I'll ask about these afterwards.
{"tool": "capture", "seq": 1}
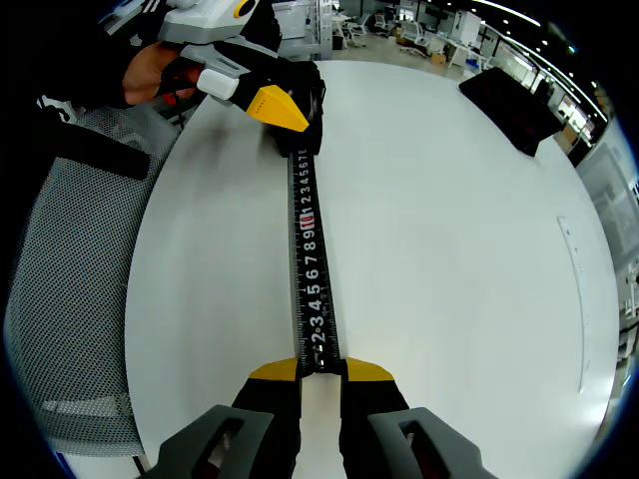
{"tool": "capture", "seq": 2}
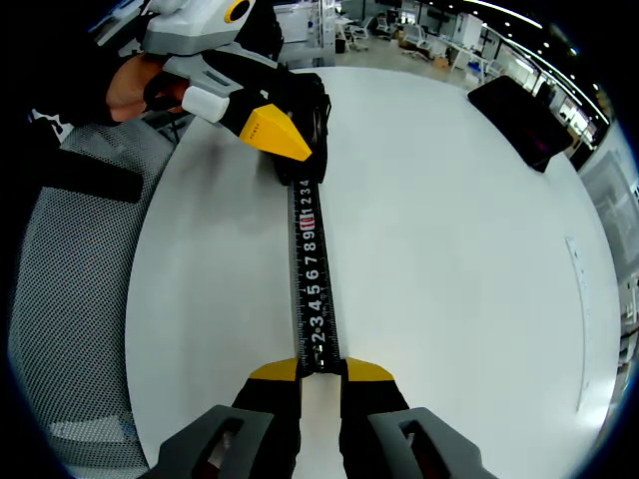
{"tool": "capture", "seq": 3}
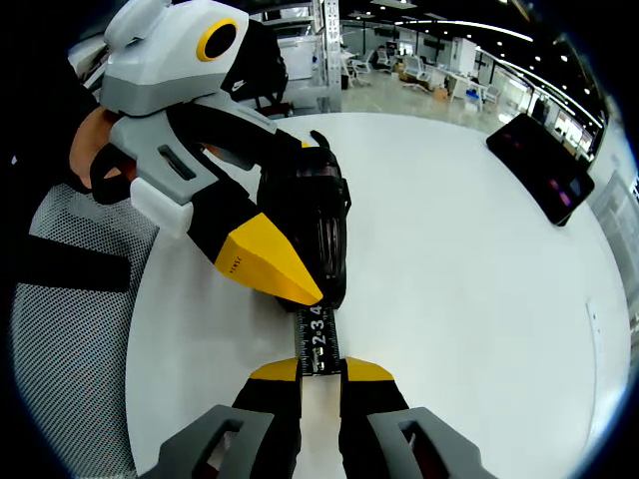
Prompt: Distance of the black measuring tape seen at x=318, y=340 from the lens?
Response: 112 millimeters

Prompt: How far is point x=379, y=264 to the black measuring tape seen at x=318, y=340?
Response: 86 millimeters

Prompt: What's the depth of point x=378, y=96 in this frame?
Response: 2291 millimeters

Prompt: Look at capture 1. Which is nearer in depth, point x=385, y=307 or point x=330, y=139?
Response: Point x=385, y=307

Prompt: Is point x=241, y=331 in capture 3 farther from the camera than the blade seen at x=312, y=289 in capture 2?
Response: Yes

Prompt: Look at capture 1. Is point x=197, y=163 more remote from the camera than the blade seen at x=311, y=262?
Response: Yes

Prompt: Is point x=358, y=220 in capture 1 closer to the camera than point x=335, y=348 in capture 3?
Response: No

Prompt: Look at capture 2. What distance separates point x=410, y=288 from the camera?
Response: 144 millimeters

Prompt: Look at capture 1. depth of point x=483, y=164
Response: 193 millimeters

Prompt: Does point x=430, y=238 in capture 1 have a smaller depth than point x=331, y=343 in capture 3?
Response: No

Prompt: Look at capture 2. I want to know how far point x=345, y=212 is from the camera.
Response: 171 millimeters

